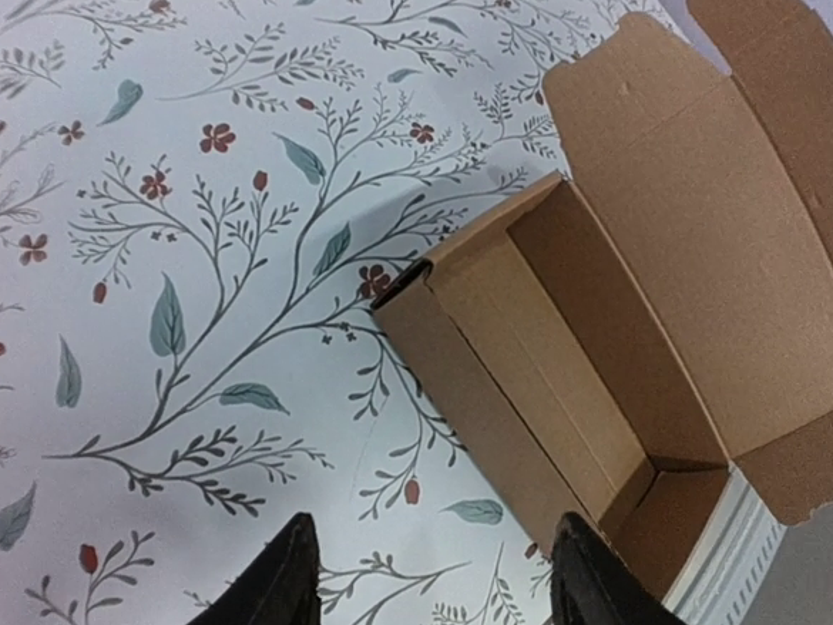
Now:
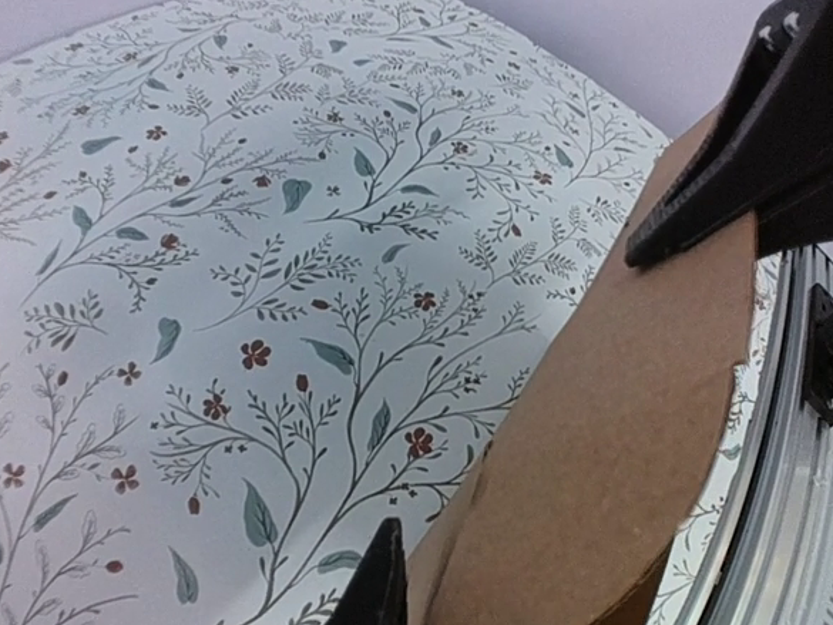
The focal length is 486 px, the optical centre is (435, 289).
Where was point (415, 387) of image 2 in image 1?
[385, 220]
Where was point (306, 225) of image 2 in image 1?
[315, 22]
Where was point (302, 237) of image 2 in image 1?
[307, 32]
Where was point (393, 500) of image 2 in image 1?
[327, 338]
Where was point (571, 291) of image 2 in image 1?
hidden
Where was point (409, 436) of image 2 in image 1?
[364, 271]
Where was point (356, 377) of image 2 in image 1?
[323, 190]
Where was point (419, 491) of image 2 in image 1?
[358, 336]
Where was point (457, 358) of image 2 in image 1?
[441, 202]
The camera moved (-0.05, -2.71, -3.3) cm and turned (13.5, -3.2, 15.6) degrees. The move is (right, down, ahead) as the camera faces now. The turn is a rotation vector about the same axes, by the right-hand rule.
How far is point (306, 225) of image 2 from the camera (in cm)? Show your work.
Same point in image 1: (315, 22)
Lens distortion: too large to triangulate
Depth by eye: about 29.9 cm
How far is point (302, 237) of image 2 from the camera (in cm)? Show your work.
Same point in image 1: (307, 32)
Lens distortion: too large to triangulate
Depth by eye: about 29.3 cm
